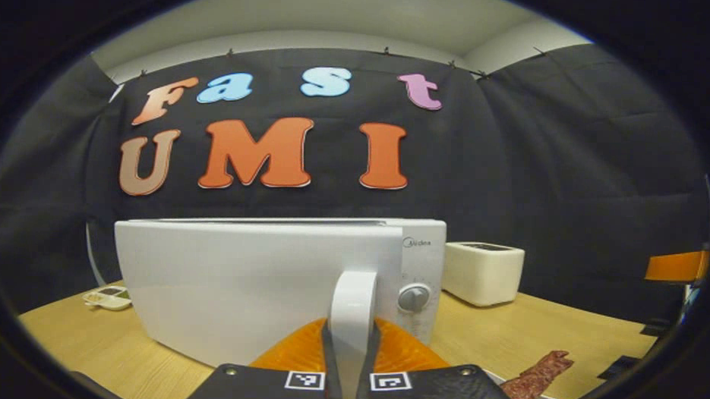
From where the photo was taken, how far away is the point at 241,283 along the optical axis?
12.6cm

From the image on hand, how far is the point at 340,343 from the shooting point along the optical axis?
0.330 ft

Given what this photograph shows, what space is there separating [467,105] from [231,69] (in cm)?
95.9

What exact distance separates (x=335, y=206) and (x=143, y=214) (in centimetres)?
74.2

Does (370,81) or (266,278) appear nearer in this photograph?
(266,278)

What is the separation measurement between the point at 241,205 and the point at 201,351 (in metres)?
0.664

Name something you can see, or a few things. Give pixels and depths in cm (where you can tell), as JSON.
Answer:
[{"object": "white upright door handle", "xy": [354, 300], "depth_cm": 10.4}, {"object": "white microwave", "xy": [421, 252]}, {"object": "white toaster", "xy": [482, 271], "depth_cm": 36.8}]

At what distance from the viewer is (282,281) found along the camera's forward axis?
126mm

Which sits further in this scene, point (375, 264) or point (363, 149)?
point (363, 149)

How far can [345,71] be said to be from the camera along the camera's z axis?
882 mm

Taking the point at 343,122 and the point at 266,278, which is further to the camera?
the point at 343,122

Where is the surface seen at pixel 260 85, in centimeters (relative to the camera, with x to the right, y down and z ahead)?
(-35.6, -52.1, 80.5)

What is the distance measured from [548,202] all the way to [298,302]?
89.7cm

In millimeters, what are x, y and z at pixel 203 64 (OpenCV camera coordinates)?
(-645, -710, 762)

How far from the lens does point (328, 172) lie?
753 millimetres

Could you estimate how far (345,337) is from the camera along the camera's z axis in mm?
101

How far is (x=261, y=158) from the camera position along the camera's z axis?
29.86 inches

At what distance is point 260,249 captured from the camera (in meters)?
0.126
